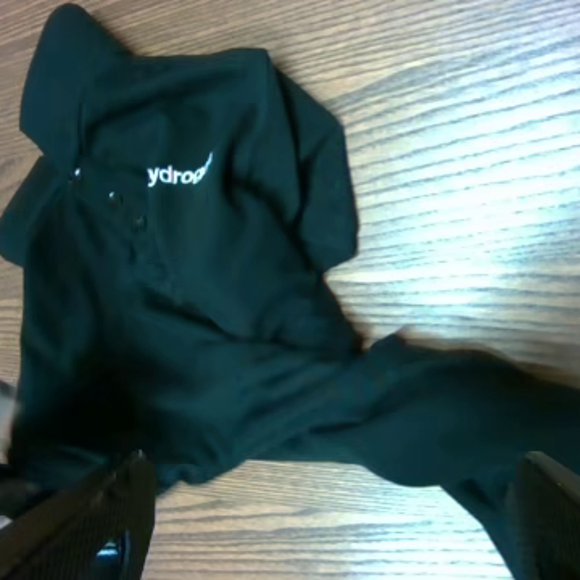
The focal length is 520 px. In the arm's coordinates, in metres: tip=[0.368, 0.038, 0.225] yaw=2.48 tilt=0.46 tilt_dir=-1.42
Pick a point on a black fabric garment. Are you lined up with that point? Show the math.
Black fabric garment: pixel (179, 223)
Where the gripper would land: (466, 303)
Error right in the picture ~ -0.179 m
Error up in the picture ~ 0.048 m
Picture right, in the arm's axes = (cos(yaw), sin(yaw)) = (cos(2.48), sin(2.48)) = (-0.789, 0.614)
Picture up, in the arm's axes = (-sin(yaw), cos(yaw)) = (-0.614, -0.789)
Move = error right * picture right + error up * picture up = -0.179 * (-0.789, 0.614) + 0.048 * (-0.614, -0.789) = (0.112, -0.148) m
Goal = tip + move = (0.368, 0.038) + (0.112, -0.148) = (0.480, -0.110) m
Distance to move = sqrt(0.112**2 + (-0.148)**2) = 0.186 m
Lined up (within 0.02 m)? 0.186 >= 0.02, so no
